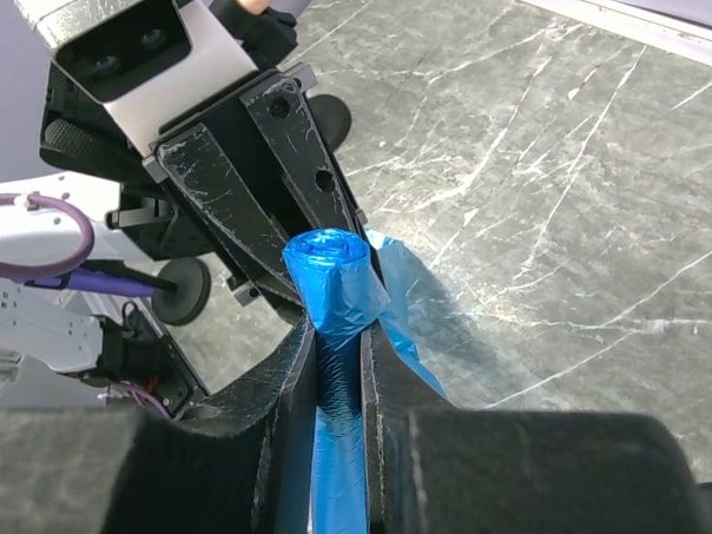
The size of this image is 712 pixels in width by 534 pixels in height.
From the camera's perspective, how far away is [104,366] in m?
0.612

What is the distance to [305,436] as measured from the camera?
9.8 centimetres

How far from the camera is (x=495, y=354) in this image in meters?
0.515

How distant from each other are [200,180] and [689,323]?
0.479m

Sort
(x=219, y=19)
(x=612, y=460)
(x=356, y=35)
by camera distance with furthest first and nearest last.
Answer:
(x=356, y=35) > (x=219, y=19) > (x=612, y=460)

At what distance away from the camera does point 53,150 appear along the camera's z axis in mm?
233

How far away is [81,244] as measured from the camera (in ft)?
1.018

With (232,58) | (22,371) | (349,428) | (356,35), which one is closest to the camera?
(349,428)

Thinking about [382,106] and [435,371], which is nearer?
[435,371]

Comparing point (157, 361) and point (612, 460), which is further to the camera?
point (157, 361)

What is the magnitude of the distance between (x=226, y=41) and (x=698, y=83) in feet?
1.827

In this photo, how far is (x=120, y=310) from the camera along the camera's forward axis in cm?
79.9

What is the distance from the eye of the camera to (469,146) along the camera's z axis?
60.5 cm

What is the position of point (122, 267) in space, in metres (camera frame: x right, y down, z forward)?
(-0.332, 0.000, 0.656)

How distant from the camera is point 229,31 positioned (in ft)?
1.703

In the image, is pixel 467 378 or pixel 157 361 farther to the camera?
pixel 157 361

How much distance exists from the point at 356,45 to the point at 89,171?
1.965ft

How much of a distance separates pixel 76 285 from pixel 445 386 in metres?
0.493

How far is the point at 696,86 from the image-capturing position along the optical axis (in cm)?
50.9

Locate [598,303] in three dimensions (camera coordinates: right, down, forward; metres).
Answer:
(0.256, 0.039, 0.486)

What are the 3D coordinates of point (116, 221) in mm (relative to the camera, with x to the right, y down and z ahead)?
(-157, -30, 302)

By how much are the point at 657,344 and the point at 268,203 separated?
0.433 metres

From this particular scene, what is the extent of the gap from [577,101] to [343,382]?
0.562m
